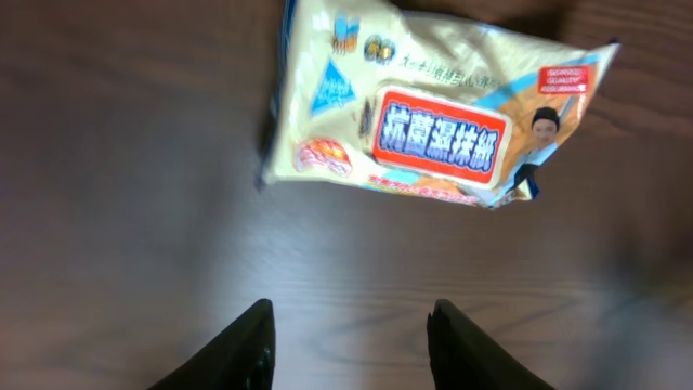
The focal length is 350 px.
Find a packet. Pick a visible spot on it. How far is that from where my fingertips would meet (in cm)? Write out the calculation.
Where the fingertips would meet: at (345, 320), depth ~ 9.5 cm
Packet: at (431, 102), depth ~ 20.8 cm
Forward = object depth - fingertip depth = 20.8 - 9.5 = 11.3 cm
Right of the fingertips ~ 5.0 cm
Down from the fingertips ~ -8.9 cm
Total distance = sqrt(forward**2 + right**2 + down**2) = sqrt(11.3**2 + 5.0**2 + (-8.9)**2) = 15.2 cm
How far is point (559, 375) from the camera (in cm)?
42.8
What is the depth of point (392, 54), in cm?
19.2
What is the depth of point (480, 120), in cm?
21.9
